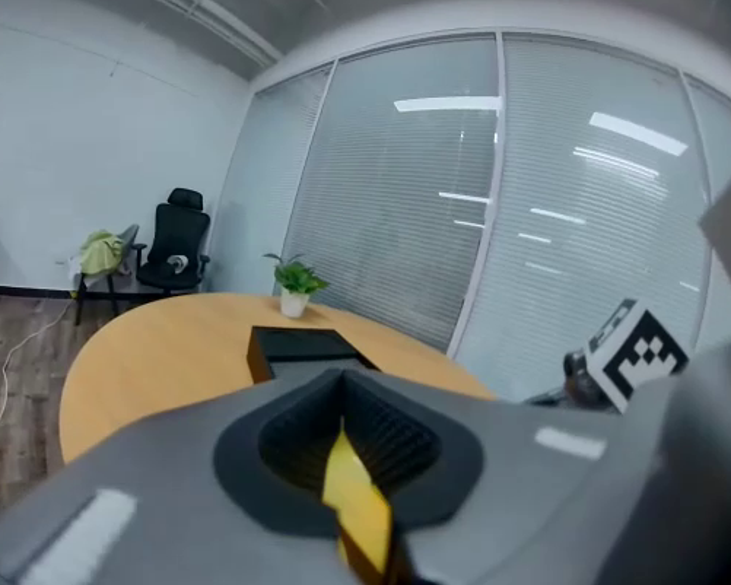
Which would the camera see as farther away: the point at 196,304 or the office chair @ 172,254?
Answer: office chair @ 172,254
